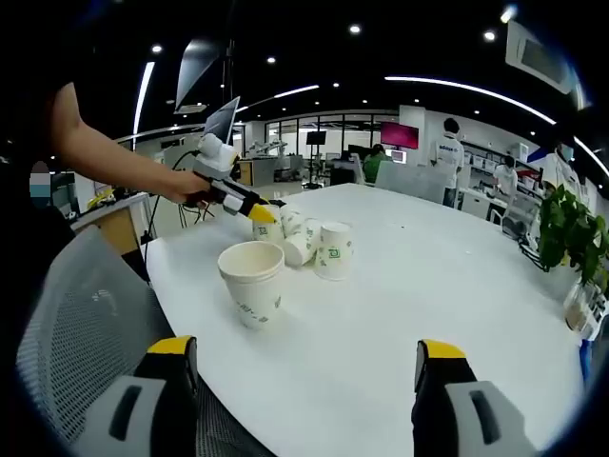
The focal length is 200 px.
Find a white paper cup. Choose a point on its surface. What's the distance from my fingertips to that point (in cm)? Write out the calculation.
Where the fingertips would meet: at (321, 327), depth ≈ 12.8 cm
White paper cup: at (265, 232), depth ≈ 38.1 cm
Forward = object depth - fingertip depth = 38.1 - 12.8 = 25.3 cm
Right of the fingertips ≈ -8.8 cm
Down from the fingertips ≈ -7.9 cm
Straight-line distance = √(forward² + right² + down²) = √(25.3² + (-8.8)² + (-7.9)²) = 27.9 cm
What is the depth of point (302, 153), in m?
5.329
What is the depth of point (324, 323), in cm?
24.8
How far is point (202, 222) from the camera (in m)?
0.589
